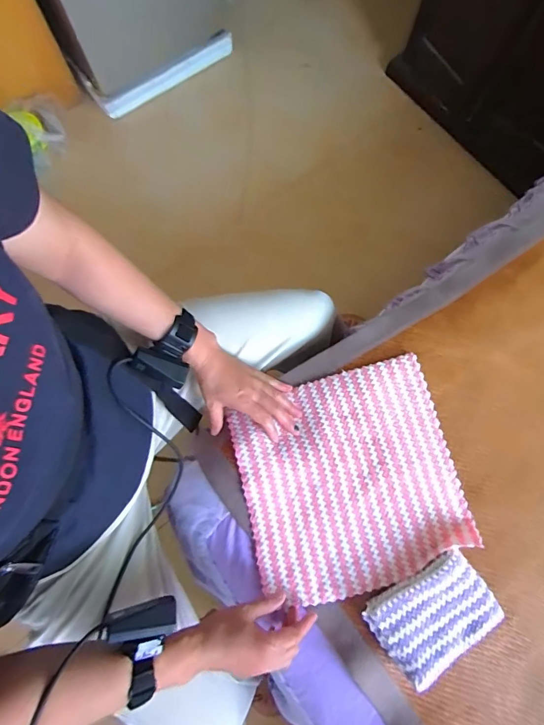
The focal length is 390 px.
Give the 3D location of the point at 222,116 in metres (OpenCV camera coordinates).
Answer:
(-0.180, -0.892, 1.429)

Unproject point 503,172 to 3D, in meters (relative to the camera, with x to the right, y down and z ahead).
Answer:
(0.761, -0.625, 1.293)

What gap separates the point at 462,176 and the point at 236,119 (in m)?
0.805

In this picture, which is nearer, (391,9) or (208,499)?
(208,499)

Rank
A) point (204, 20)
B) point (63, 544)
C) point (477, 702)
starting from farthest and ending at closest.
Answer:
point (204, 20)
point (477, 702)
point (63, 544)

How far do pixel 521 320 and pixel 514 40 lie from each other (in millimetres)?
1024

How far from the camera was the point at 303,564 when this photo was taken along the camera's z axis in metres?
0.527

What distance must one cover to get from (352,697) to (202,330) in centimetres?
50.2

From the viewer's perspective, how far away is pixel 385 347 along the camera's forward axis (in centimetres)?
61.3

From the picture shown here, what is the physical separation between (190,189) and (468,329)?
45.11 inches

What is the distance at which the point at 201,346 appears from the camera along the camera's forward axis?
1.756 feet

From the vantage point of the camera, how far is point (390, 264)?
48.29 inches

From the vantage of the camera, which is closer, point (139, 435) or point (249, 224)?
point (139, 435)

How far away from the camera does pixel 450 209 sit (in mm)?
1230

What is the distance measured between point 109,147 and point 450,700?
1716 millimetres

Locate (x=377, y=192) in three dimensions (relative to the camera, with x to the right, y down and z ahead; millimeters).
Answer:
(345, -559, 1292)

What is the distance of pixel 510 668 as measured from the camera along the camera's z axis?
49.7 cm

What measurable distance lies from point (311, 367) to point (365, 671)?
1.314 feet

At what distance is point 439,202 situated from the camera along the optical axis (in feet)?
4.088

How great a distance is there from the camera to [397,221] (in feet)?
4.135

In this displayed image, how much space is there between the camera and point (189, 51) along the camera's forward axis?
129.6 centimetres

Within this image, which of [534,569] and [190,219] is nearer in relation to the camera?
[534,569]

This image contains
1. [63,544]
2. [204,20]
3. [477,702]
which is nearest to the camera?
[63,544]
